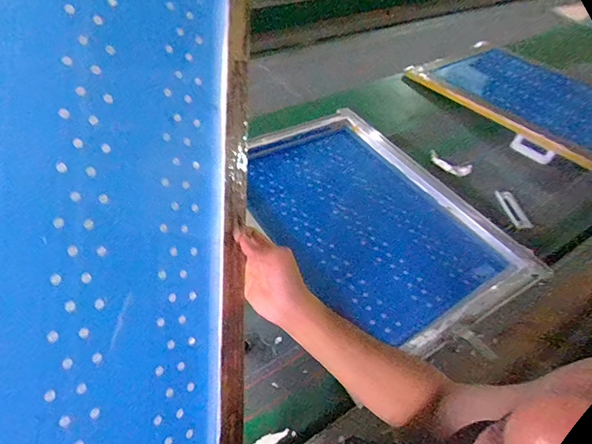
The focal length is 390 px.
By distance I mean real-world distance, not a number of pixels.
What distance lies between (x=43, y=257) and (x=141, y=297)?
11.1 centimetres

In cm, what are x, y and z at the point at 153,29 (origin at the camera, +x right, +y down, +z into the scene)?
(-17.6, -23.7, 48.0)

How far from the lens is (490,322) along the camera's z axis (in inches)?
28.92

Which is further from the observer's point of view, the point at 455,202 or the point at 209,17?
the point at 455,202

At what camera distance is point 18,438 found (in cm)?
36.7

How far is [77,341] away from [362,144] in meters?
0.94

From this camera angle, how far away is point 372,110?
1468mm

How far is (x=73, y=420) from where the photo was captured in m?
0.40

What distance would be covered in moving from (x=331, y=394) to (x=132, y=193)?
1.555ft

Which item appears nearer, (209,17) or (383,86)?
(209,17)

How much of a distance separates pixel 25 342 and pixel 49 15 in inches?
13.01

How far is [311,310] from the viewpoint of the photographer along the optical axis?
1.673 feet

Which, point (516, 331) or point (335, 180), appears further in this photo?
point (335, 180)

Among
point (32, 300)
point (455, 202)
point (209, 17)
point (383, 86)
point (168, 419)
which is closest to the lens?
point (32, 300)

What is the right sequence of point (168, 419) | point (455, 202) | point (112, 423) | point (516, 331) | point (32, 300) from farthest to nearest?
point (455, 202) > point (516, 331) > point (168, 419) > point (112, 423) > point (32, 300)

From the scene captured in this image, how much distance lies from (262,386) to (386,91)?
1104 mm

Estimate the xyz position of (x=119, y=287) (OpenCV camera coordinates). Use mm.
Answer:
(-199, 74, 439)

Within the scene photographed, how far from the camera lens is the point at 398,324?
2.458 feet

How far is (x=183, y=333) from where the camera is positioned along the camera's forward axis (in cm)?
48.8

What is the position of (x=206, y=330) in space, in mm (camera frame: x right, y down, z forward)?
(-118, 143, 510)

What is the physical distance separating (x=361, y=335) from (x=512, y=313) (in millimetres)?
419

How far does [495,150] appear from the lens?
1.18 metres

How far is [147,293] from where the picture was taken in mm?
460
